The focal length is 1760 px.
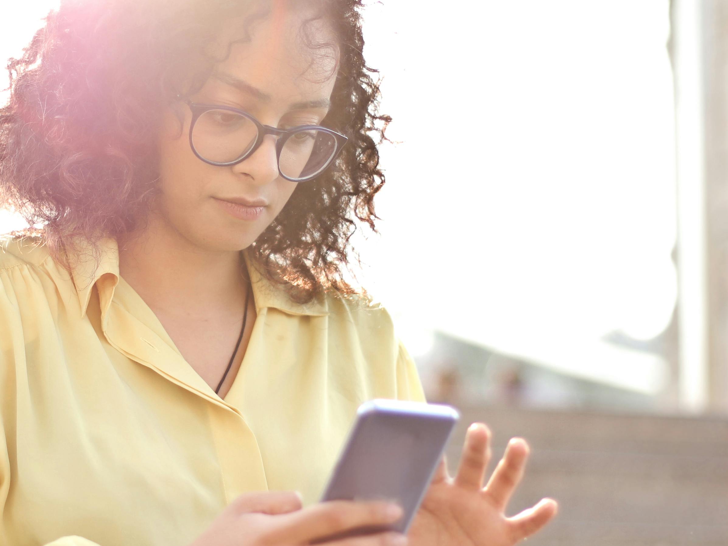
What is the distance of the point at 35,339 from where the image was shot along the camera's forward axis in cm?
187

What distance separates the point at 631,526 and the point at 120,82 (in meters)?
4.27

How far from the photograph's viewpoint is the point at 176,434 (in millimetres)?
1917

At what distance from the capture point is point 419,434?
61.5 inches

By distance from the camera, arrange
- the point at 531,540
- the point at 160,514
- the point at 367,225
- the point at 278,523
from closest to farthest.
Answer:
the point at 278,523 < the point at 160,514 < the point at 367,225 < the point at 531,540

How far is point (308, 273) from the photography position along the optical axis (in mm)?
2192

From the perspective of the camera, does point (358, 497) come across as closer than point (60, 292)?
Yes

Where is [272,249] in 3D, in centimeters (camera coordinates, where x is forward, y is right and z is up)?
(220, -11, 3)

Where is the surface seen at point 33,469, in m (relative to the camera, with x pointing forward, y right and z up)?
(1.80, -0.34, -0.20)

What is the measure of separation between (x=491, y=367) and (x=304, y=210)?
53.4 metres

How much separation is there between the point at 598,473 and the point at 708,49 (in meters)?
3.06

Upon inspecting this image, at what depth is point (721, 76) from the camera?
26411 mm

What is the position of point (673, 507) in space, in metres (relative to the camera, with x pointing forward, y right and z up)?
(6.13, 1.05, -0.80)

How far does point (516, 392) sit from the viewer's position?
21.3m

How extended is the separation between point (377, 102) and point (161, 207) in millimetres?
392

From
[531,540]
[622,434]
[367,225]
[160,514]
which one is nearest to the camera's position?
[160,514]

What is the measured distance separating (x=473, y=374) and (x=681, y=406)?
52680 millimetres

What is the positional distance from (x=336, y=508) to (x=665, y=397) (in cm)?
2210

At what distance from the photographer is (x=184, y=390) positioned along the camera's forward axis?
1.94 metres

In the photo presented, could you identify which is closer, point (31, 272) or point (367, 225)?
point (31, 272)

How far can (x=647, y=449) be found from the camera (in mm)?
7049

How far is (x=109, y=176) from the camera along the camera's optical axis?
1.99 m

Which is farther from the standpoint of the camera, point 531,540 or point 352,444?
point 531,540
